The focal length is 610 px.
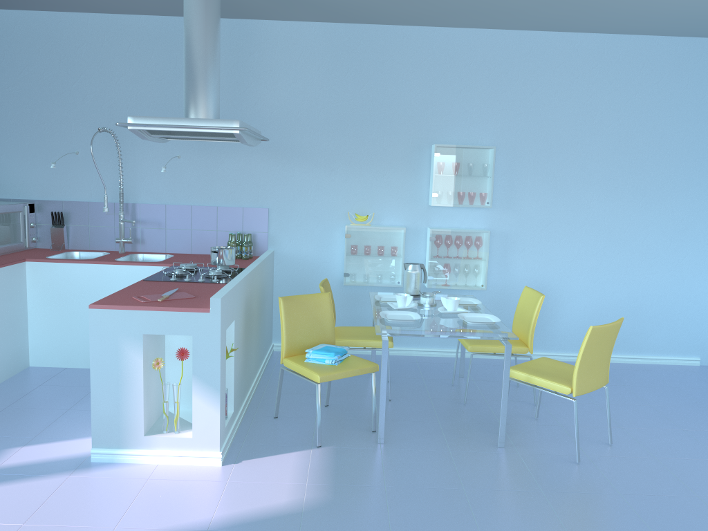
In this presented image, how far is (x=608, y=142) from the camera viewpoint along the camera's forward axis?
4643 mm

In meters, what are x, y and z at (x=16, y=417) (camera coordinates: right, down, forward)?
(-1.84, 0.83, 3.35)

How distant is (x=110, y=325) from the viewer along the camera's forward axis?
2.80 meters

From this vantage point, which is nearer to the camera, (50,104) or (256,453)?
(256,453)

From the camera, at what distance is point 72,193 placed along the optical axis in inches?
184

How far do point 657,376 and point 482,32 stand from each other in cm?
286

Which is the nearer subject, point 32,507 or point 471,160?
point 32,507

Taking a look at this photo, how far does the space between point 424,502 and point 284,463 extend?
71 cm

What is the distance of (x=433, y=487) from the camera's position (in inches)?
109

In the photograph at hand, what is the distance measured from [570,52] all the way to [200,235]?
3.10 m

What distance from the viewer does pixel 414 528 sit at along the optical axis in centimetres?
242

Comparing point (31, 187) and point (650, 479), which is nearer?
point (650, 479)

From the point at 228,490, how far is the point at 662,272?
375cm

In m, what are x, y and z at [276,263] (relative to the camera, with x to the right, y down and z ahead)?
(-0.60, -0.02, 4.75)

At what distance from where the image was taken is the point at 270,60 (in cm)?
455

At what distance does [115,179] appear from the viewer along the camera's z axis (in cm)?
466

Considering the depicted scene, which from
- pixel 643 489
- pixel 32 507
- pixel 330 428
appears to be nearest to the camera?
pixel 32 507

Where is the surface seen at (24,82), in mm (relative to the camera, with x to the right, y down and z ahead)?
(-2450, -1360, 4560)

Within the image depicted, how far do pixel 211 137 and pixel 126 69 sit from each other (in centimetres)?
157

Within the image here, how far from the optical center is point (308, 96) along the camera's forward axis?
15.0ft

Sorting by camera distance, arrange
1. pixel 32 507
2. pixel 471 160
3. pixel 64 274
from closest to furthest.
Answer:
1. pixel 32 507
2. pixel 64 274
3. pixel 471 160

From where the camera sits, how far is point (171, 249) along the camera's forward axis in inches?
186

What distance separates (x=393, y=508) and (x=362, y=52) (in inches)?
128
